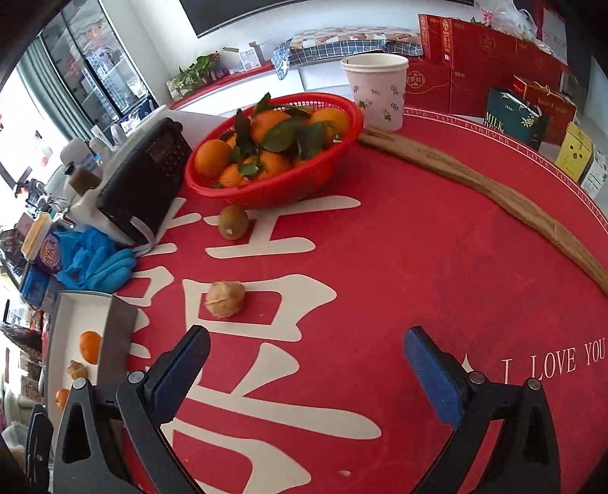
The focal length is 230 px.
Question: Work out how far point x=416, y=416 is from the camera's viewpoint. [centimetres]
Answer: Somewhere near 9.8 centimetres.

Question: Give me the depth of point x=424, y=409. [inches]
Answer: It's roughly 3.9 inches from the lens.

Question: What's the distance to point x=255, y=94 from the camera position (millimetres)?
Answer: The depth is 1219 millimetres.

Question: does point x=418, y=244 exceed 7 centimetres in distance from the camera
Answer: yes

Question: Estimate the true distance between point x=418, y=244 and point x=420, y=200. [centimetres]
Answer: Approximately 4.3 centimetres.

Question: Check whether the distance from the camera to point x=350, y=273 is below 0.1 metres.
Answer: no

